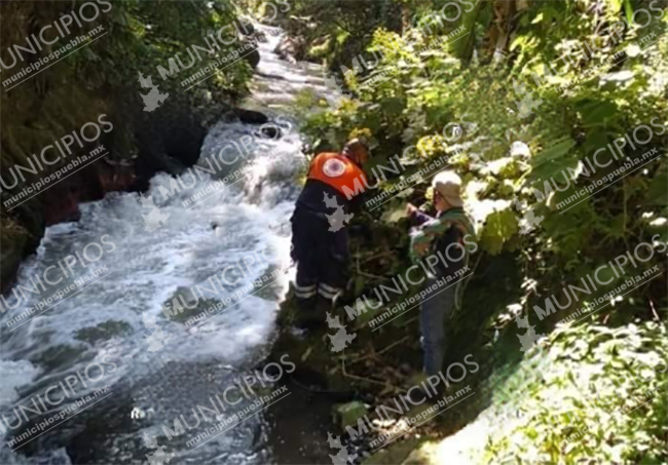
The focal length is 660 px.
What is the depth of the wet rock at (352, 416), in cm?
583.2
